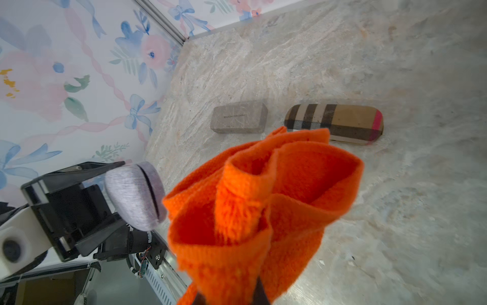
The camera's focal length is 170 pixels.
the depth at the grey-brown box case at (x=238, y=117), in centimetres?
44.0 centimetres
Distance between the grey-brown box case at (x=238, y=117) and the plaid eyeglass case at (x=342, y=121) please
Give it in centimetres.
23.1 centimetres
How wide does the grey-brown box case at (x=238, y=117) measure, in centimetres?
7.7 centimetres
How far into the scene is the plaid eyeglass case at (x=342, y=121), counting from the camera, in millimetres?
298 millimetres
